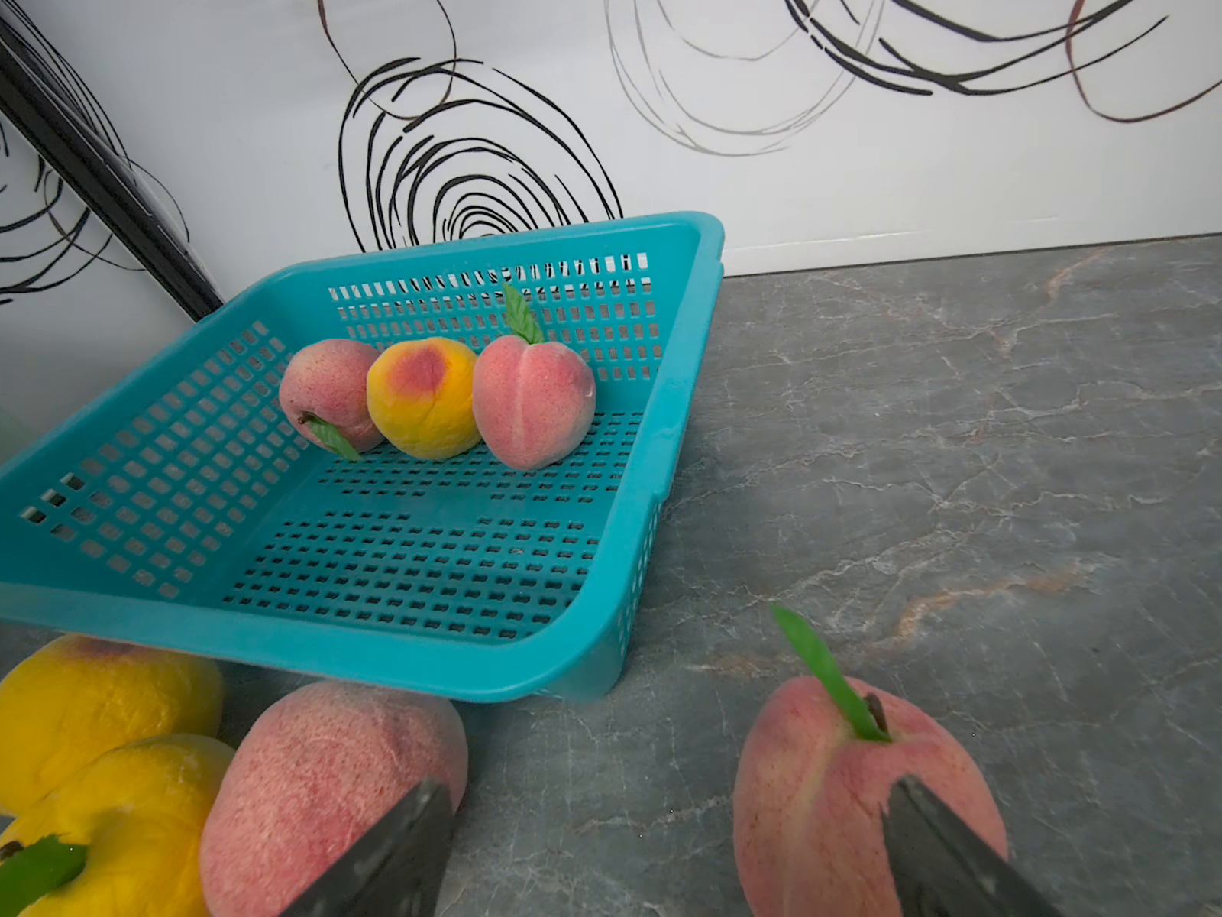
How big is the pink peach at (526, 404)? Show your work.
Actual size ≈ 6.7 cm
Edges: (473, 396), (592, 414)
Apparent size = √((592 − 473)² + (414 − 396)²) = 120 px
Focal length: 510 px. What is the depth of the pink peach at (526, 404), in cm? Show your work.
Distance = focal length × actual size / apparent size = 510 × 6.7 / 120 = 28.5 cm
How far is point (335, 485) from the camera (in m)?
0.364
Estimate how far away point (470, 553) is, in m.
0.297
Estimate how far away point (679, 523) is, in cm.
28.6
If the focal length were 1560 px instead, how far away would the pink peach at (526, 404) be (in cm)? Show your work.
Distance = focal length × actual size / apparent size = 1560 × 6.7 / 120 = 87.1 cm
